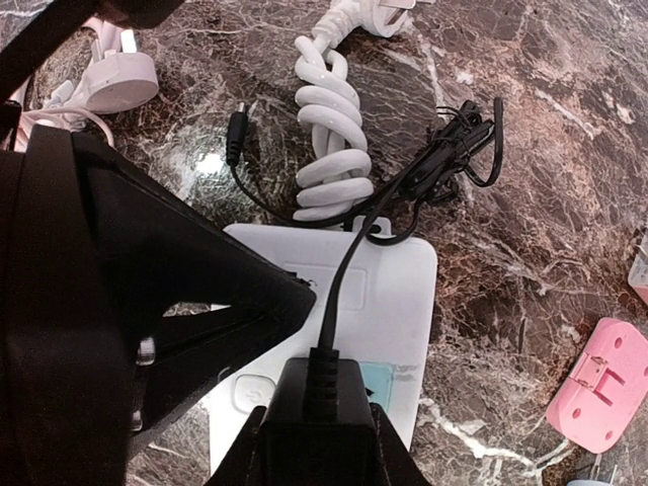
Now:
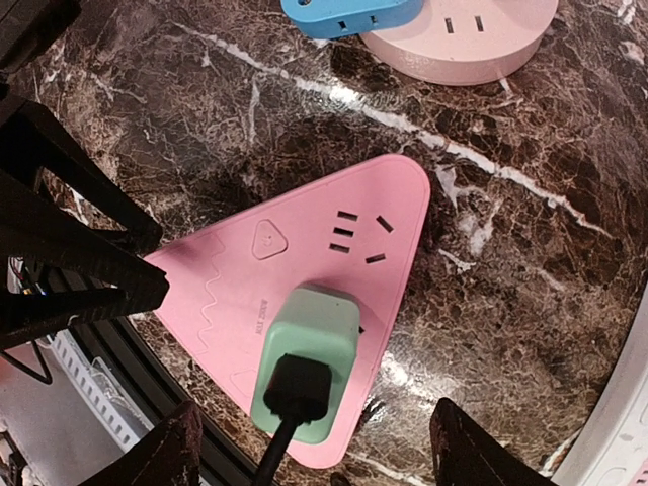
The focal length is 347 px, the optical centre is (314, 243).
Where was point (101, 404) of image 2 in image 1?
out of view
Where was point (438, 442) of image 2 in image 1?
on the gripper
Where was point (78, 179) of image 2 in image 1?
moved
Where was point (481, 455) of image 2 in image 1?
on the gripper
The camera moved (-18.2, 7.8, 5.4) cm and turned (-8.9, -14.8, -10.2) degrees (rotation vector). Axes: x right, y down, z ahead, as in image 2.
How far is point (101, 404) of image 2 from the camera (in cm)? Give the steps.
Same point in image 1: out of view, so can't triangulate
Depth ~ 24.5 cm
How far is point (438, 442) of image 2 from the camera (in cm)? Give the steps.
Same point in image 1: it moves with the camera, so can't triangulate
Depth ~ 8.6 cm
